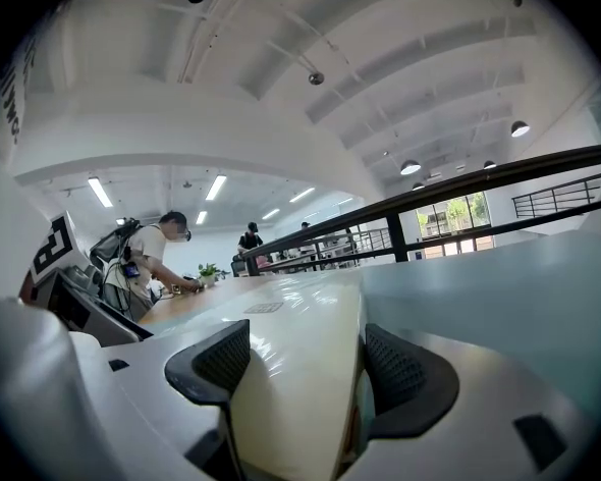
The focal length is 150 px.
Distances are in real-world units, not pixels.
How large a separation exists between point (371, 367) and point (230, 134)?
2.349m

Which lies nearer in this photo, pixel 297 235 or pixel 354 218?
pixel 354 218

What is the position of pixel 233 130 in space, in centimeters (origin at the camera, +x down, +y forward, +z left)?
(-142.7, 171.5, 87.1)

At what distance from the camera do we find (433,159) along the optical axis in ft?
11.600

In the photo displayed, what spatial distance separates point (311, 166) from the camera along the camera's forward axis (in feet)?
8.789

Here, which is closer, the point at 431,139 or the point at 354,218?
the point at 354,218

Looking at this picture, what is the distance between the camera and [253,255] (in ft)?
4.983

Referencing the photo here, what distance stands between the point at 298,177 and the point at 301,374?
9.036 ft

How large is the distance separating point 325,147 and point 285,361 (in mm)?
3691

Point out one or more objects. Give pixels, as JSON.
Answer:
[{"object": "box", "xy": [295, 331]}]

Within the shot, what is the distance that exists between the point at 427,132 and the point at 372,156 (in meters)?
1.636

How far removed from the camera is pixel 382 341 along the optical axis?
6.3 centimetres

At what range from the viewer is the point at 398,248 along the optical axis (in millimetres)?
630

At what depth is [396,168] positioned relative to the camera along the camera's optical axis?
13.924ft

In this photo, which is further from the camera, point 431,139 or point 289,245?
point 431,139

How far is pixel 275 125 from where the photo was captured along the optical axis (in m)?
2.204

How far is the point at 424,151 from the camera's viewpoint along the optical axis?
3376 millimetres

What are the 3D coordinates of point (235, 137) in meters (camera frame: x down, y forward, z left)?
(-1.335, 1.729, 0.836)
